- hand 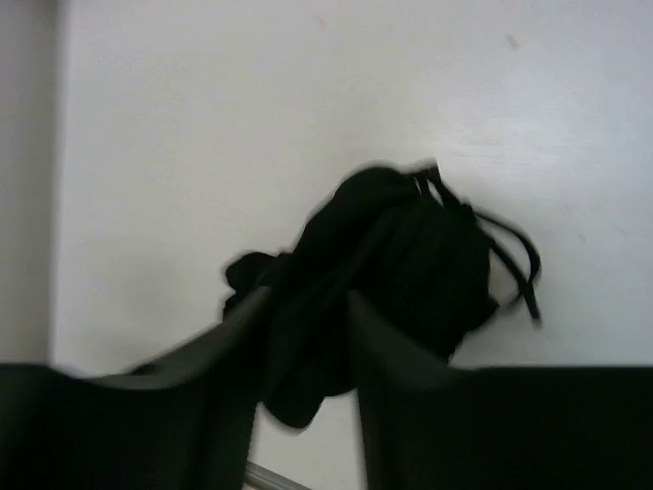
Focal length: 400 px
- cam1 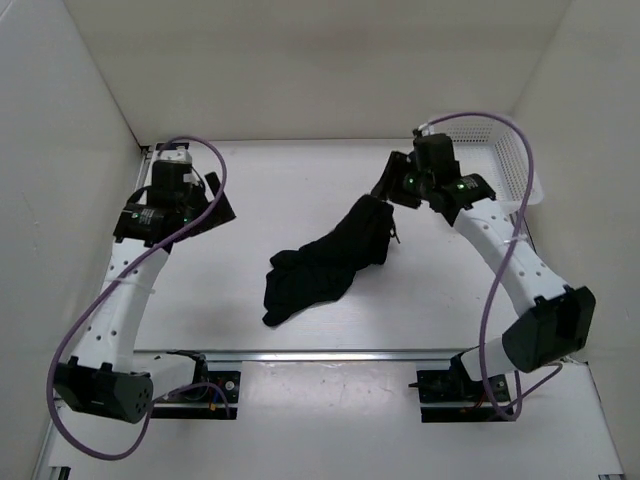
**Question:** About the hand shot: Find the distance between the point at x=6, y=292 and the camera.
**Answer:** 68.8 centimetres or so.

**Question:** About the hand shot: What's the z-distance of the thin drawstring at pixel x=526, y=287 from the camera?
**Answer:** 35.0 centimetres, roughly.

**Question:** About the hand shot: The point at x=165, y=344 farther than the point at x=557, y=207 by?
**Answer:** by 23.7 centimetres

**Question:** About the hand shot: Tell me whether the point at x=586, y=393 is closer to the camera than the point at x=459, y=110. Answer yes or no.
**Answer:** yes

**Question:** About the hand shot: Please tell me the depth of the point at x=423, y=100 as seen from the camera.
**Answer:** Somewhere near 39.2 centimetres.

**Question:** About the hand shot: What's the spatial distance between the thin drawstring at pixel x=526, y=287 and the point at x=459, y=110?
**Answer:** It's about 17.4 centimetres.

